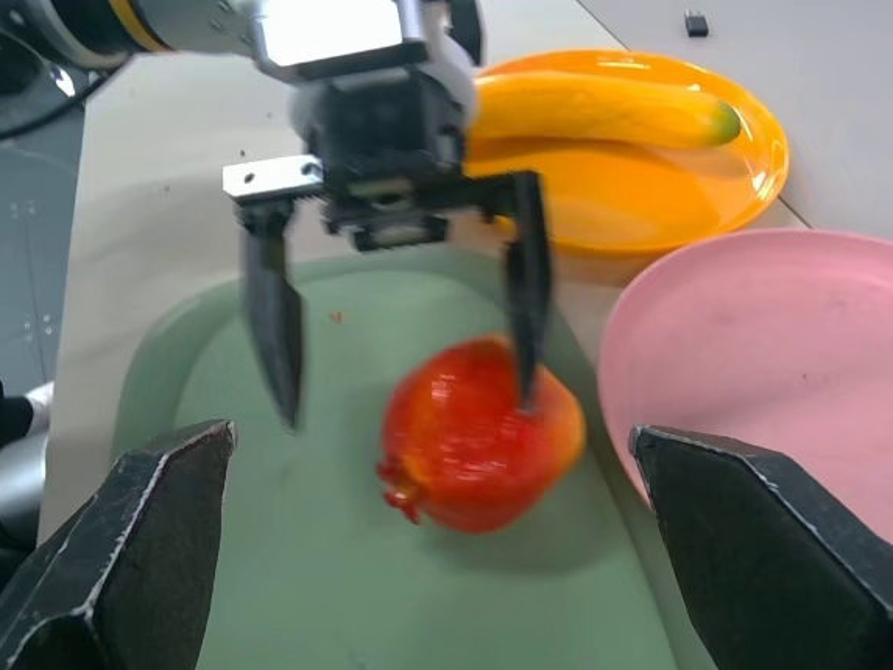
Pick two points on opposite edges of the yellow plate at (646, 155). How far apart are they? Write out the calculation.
Physical size ≈ 15.5 cm
Opposite edges: (505, 141), (787, 170)
Apparent size = √((787 − 505)² + (170 − 141)²) = 283 px
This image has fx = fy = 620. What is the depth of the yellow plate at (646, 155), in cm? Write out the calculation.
Depth = focal length × physical size ÷ apparent size = 620 × 15.5 ÷ 283 = 34.0 cm
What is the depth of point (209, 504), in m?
0.090
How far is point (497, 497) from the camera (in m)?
0.200
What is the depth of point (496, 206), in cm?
20.6
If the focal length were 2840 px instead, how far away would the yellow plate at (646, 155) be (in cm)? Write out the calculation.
Depth = focal length × physical size ÷ apparent size = 2840 × 15.5 ÷ 283 = 155.5 cm
